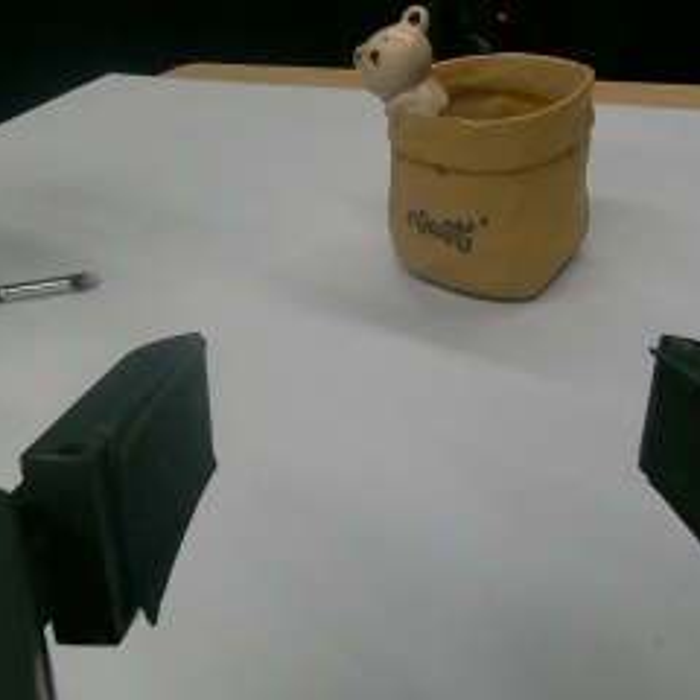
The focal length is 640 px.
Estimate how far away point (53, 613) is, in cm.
6.7
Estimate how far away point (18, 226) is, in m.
0.397
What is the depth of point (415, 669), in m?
0.156
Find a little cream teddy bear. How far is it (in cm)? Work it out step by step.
Position in the image: (392, 59)
Endpoints: (363, 74), (431, 58)
Size in pixels = sqrt((431 - 363)^2 + (74 - 58)^2) = 70 px
Actual size: about 2.5 cm
Distance = focal length * actual size / size in pixels = 640 * 2.5 / 70 = 22.9 cm
